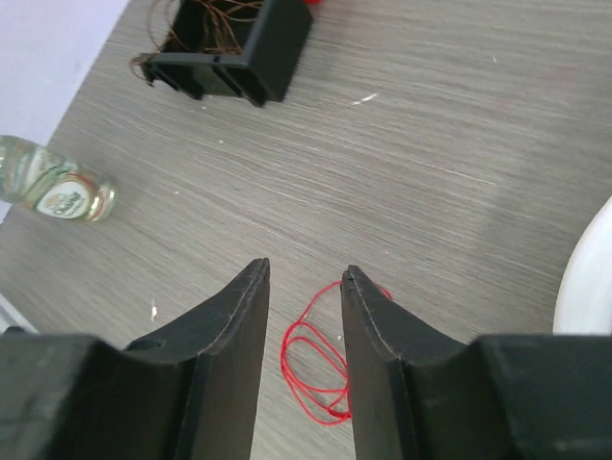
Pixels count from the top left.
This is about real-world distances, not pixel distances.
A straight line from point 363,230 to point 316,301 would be seven centimetres long.
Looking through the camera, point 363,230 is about thirty-four centimetres away.
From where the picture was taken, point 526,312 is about twenty-eight centimetres away.
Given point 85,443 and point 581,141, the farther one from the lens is point 581,141.
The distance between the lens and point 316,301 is thirty-four centimetres.
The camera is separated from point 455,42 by thirty-five centimetres.
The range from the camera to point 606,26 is thirty centimetres.
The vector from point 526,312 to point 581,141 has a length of thirteen centimetres.
